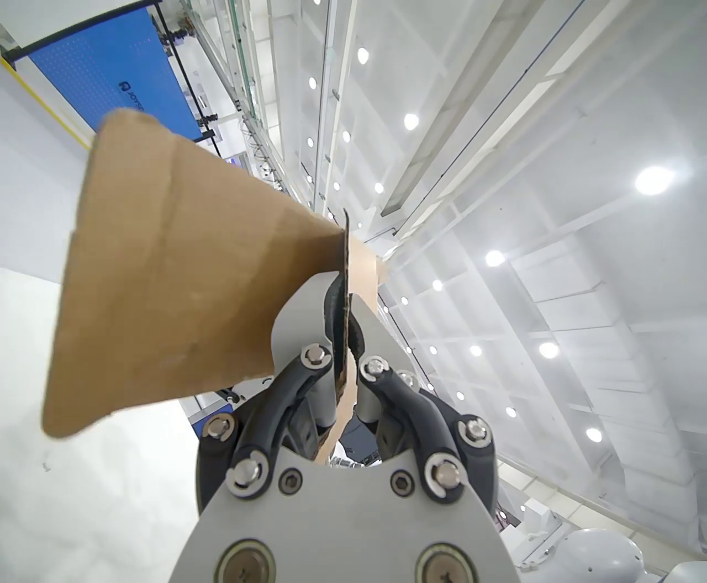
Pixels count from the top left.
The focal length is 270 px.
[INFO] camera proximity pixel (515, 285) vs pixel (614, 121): Pixel (614, 121)
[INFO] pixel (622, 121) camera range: 1.9 m
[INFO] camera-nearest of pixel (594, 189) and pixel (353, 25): Pixel (594, 189)
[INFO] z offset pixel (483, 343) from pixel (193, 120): 1.9 m
